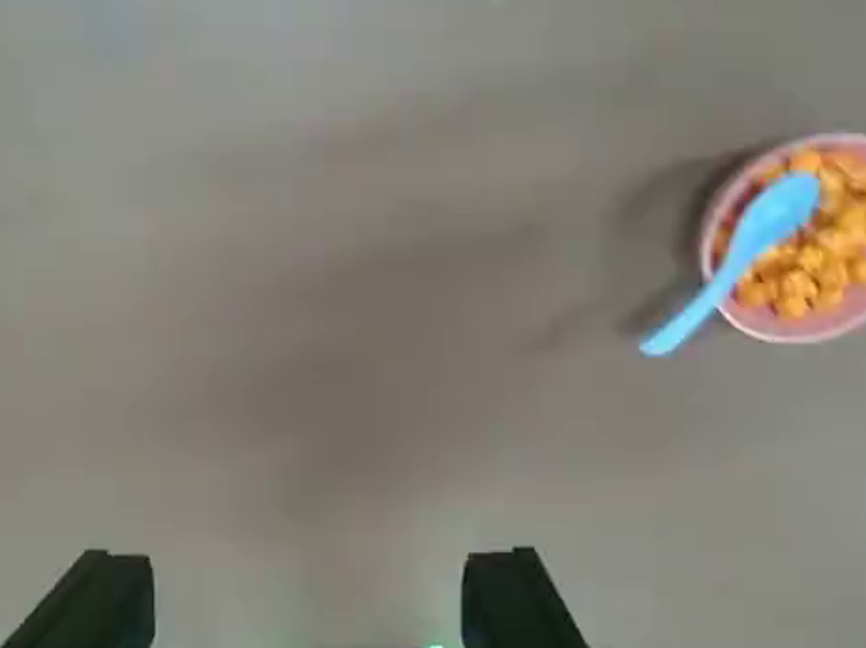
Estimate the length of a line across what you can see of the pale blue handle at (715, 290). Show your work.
True span ≈ 8.8 cm
Endpoints: (650, 354), (751, 256)
Apparent span = sqrt((751 - 650)^2 + (354 - 256)^2) = 141 px
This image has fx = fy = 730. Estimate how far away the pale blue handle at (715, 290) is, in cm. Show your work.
Distance from the camera = focal length * true span / apparent span = 730 * 8.8 / 141 = 45.6 cm
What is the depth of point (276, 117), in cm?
46.8
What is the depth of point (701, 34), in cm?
44.8
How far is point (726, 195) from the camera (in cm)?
43.9
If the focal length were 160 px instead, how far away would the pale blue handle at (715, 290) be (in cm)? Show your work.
Distance from the camera = focal length * true span / apparent span = 160 * 8.8 / 141 = 10.0 cm
